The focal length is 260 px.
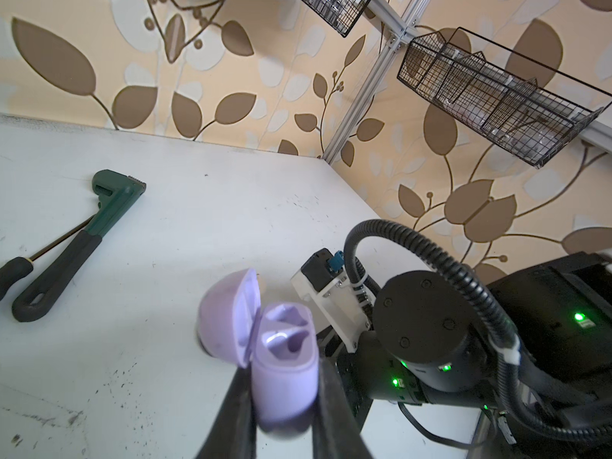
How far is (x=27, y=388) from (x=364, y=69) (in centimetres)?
94.0

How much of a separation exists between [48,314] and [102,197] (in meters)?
0.154

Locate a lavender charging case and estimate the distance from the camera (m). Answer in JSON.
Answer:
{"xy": [285, 381], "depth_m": 0.067}

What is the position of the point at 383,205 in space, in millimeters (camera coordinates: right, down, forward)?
(254, -76, 879)

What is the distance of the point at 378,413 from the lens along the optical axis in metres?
0.342

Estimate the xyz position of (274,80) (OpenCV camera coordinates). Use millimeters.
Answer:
(-81, -351, 640)

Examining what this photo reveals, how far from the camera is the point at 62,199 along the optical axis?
0.309 m

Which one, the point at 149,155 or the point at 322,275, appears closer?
the point at 322,275

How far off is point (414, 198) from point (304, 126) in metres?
0.399

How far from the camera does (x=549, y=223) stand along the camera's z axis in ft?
2.060

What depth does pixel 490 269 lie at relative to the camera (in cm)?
70.5

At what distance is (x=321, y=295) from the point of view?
253 mm

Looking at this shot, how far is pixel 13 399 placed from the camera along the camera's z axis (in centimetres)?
17.9

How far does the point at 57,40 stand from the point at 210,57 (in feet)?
0.804

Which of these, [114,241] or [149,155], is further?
[149,155]

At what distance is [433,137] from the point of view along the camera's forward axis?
766mm

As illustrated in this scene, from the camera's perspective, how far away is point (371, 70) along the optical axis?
0.827 meters

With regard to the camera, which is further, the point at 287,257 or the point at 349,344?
the point at 287,257
